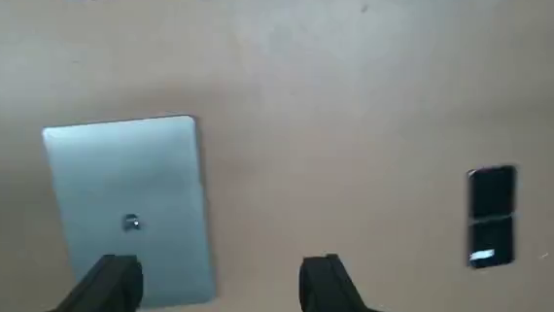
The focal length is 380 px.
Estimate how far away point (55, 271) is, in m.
0.580
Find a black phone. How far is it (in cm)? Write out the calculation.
Pixel: (491, 216)
Endpoints: (469, 216), (513, 217)
Size in pixels = sqrt((513 - 469)**2 + (217 - 216)**2) = 44 px
Physical size ~ 7.2 cm
Distance = focal length * physical size / size in pixels = 380 * 7.2 / 44 = 62.2 cm
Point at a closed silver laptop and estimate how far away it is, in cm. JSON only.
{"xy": [129, 205], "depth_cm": 55.0}
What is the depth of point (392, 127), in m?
0.551
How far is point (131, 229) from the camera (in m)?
0.559
